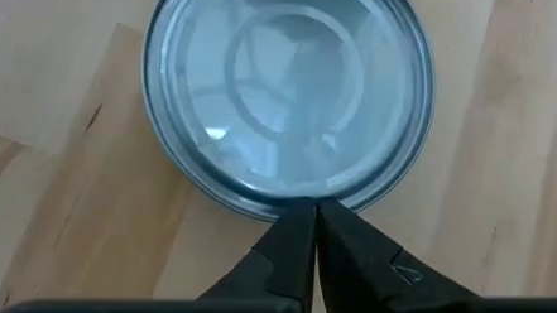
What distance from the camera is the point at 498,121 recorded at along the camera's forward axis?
165 millimetres

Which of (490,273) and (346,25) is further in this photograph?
(490,273)

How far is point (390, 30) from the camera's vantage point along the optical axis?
0.388 feet

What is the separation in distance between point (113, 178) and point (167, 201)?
0.019m

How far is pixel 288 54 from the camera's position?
0.375 ft

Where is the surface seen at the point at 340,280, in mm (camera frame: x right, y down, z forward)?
(12, 24, 79)

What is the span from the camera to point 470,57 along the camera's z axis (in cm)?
16.4

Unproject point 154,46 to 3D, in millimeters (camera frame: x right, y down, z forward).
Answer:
(-32, -29, 105)

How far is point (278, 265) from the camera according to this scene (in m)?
0.068

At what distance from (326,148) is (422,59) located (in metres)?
0.040

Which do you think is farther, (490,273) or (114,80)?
(490,273)

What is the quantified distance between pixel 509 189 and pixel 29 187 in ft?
0.572

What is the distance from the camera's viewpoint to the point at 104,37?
0.133 metres

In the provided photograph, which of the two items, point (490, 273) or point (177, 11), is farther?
point (490, 273)

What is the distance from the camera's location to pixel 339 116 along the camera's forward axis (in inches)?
4.57

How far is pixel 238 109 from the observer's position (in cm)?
11.1

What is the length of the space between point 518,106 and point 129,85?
0.501 ft

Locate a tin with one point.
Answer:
[289, 71]
